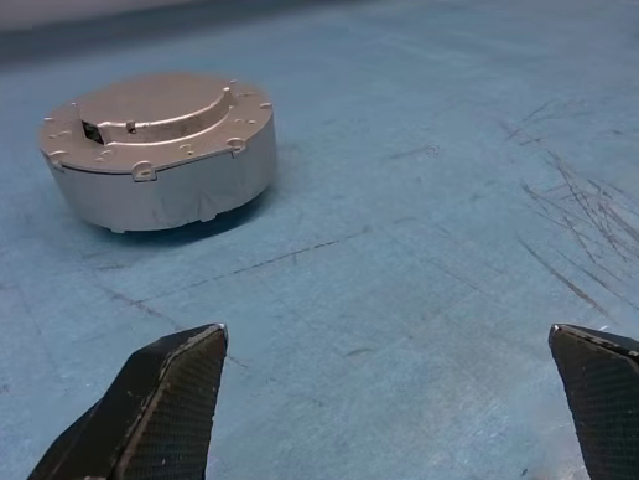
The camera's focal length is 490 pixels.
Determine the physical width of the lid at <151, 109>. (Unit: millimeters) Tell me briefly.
For the lid at <151, 109>, the width is 89 millimeters.
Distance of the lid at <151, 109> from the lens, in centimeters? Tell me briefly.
The lid at <151, 109> has a depth from the camera of 20 centimeters.
